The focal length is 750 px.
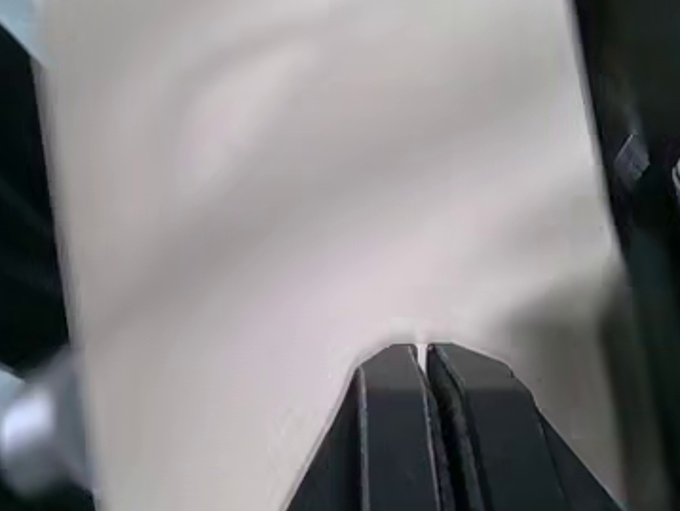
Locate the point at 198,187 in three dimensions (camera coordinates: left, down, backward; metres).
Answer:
(0.034, -0.016, -0.182)

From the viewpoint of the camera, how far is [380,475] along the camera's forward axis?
66 mm

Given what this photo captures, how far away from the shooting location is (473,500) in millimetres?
65

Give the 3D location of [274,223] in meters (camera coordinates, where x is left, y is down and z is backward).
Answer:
(0.014, -0.007, -0.166)

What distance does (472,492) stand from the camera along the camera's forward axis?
6.5 cm

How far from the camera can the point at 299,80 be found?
18.1 centimetres

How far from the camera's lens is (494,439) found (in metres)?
0.070

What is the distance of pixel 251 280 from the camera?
0.530 ft

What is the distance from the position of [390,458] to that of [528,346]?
0.055m

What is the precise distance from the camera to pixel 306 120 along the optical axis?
0.175 metres

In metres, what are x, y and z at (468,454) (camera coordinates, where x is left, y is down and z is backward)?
(-0.012, 0.018, -0.068)

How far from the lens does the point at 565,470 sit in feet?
0.222

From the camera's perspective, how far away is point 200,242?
0.571ft
